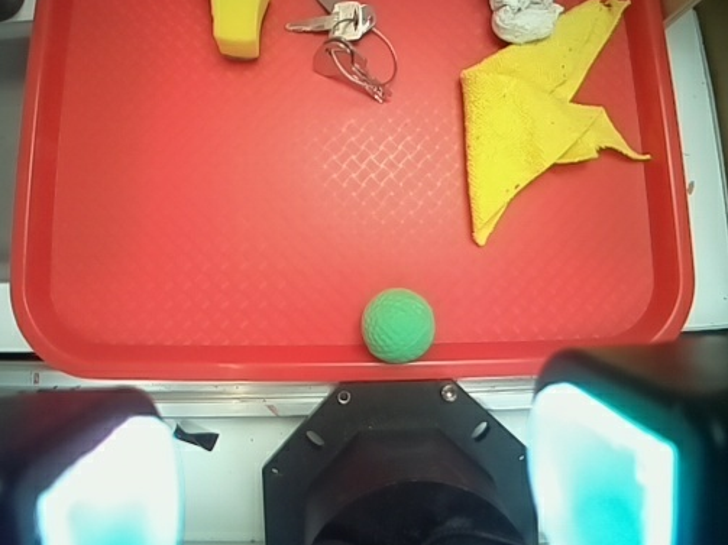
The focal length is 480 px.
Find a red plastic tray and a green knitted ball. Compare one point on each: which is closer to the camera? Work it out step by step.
Red plastic tray: pixel (77, 133), depth ≈ 29.7 cm
Green knitted ball: pixel (398, 323), depth ≈ 25.4 cm
Depths: 25.4 < 29.7
Answer: green knitted ball
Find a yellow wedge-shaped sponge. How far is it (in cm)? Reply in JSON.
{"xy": [238, 7], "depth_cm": 28.7}
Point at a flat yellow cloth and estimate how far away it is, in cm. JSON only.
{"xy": [534, 125], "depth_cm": 28.6}
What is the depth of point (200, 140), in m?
0.299
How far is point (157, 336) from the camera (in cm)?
28.5
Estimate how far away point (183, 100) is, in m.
0.302
